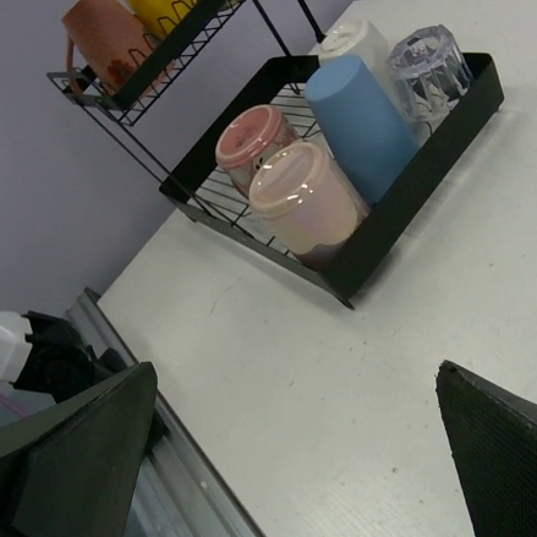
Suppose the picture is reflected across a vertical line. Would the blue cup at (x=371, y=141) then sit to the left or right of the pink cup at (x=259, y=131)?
left
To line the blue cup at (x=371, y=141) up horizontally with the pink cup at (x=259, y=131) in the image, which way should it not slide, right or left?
right
